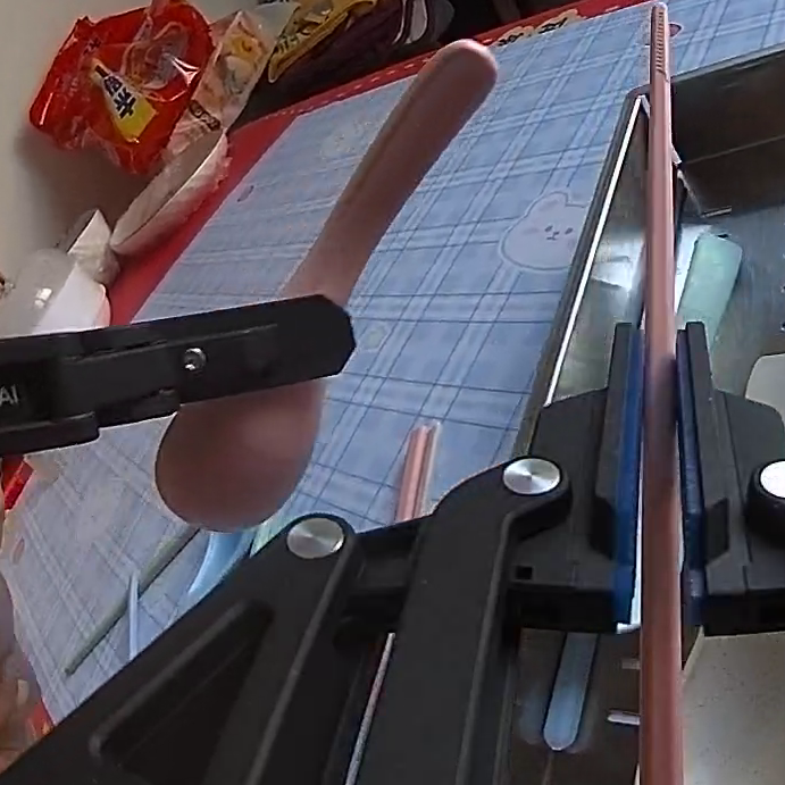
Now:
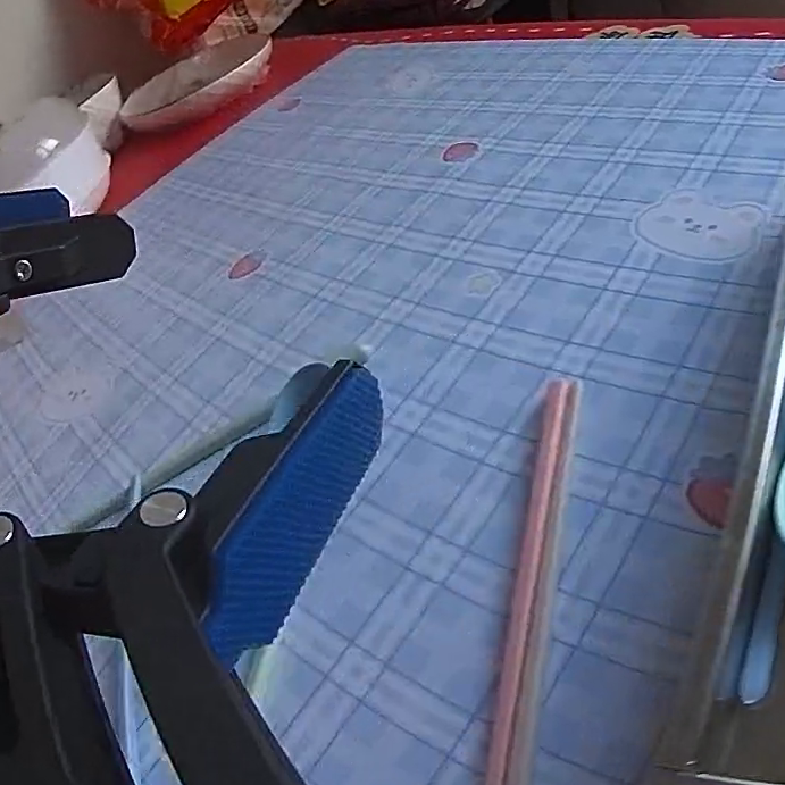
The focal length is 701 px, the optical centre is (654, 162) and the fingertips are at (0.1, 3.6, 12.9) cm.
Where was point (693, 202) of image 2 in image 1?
[556, 206]
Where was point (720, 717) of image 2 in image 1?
[532, 764]
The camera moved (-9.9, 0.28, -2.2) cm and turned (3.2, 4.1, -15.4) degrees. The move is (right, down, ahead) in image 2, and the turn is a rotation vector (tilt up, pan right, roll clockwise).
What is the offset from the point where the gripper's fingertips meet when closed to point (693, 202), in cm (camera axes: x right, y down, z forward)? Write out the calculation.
Same point in image 1: (556, 206)
Lens distortion: small
With the camera's turn undone = (556, 206) rotated by (-3.2, -4.1, 15.4) degrees = (491, 211)
Parallax in x = 491 - 693 = -202 px
Pixels from centre = 491 - 654 = -163 px
Depth = (focal length * move right - pixels from centre * move ahead) / parallax = (701 * (-9.9) - (-163) * (-2.2)) / (-202) = (-6939.9 - 358.6) / (-202) = -7298.5 / (-202) = 36.1 cm
Right of the camera = (x - centre x) * depth / focal length = (693 - 654) * 36.1 / 701 = 2.0 cm
Down from the camera = (y - centre y) * depth / focal length = (202 - 162) * 36.1 / 701 = 2.1 cm
Offset = (right, down, depth) - fingertips = (2.0, 2.1, 36.1) - (0.1, 3.6, 12.9) = (1.9, -1.5, 23.2) cm
Between the fingers? no
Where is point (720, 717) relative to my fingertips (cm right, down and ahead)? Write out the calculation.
Same point in image 1: (532, 764)
Lens distortion: too large to triangulate
Estimated depth: about 12.9 cm
Right of the camera: about 1.6 cm
Down from the camera: about 13.4 cm
Offset = (right, down, depth) - fingertips = (1.6, 13.4, 12.9) - (0.1, 3.6, 12.9) = (1.5, 9.8, 0.0) cm
Between the fingers? no
